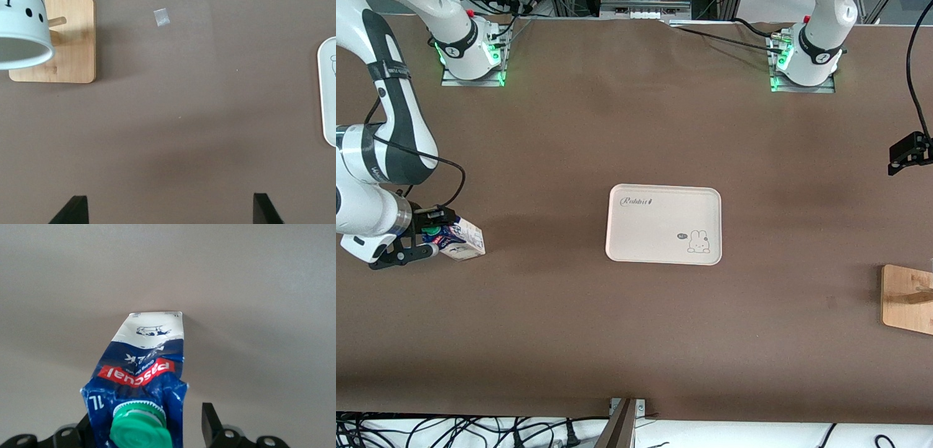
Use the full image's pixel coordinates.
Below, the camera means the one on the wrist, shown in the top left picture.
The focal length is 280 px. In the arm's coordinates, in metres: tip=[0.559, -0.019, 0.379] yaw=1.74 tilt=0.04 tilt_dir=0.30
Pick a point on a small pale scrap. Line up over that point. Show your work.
Small pale scrap: at (161, 17)
Where the gripper would land: (184, 101)
Gap right in the image ≈ -0.037 m
Gap up in the image ≈ 0.161 m
Image right, in the arm's axes = (cos(yaw), sin(yaw)) = (cos(1.74), sin(1.74)) = (-0.168, 0.986)
Image up, in the arm's axes = (-sin(yaw), cos(yaw)) = (-0.986, -0.168)
Move = gap right × image right + gap up × image up = -0.037 × (-0.168, 0.986) + 0.161 × (-0.986, -0.168) = (-0.153, -0.064) m
New position = tip + move = (0.559, -0.019) + (-0.153, -0.064) = (0.406, -0.083) m
Distance to move = √((-0.153)² + (-0.064)²) = 0.166 m
Already lined up (within 0.02 m)? 0.166 ≥ 0.02, so no
